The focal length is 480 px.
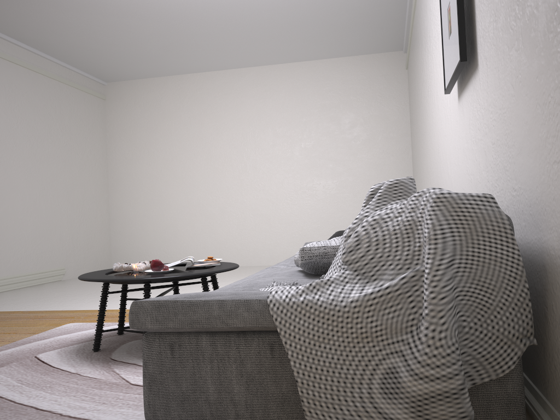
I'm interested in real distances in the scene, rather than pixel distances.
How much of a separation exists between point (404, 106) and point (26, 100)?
533cm

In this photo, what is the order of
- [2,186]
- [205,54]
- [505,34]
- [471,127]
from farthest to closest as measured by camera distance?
[205,54]
[2,186]
[471,127]
[505,34]

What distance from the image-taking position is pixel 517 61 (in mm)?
1445

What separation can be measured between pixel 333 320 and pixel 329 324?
0.02m

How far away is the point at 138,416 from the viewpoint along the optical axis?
1.79m

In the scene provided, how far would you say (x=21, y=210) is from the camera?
6283 mm

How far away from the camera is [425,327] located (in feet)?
3.85

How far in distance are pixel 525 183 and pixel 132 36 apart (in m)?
6.09

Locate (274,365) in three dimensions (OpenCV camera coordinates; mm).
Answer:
(-70, 435, 1364)

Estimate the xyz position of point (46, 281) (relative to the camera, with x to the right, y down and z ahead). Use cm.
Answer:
(-347, 98, 664)

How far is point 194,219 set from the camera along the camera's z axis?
8.00m

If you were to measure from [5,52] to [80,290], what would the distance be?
125 inches

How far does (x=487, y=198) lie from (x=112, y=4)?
538 cm

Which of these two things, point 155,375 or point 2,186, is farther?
point 2,186

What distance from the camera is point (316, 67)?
25.1 feet

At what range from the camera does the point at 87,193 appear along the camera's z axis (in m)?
7.69

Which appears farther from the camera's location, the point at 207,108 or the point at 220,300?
the point at 207,108

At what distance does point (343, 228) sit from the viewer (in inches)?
297

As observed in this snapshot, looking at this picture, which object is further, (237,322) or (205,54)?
(205,54)

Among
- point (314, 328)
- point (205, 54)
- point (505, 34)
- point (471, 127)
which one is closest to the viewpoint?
point (314, 328)

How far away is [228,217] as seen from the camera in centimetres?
789

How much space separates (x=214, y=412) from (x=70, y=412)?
0.81 metres

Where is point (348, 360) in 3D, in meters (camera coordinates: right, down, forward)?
(0.13, 0.39, 1.27)
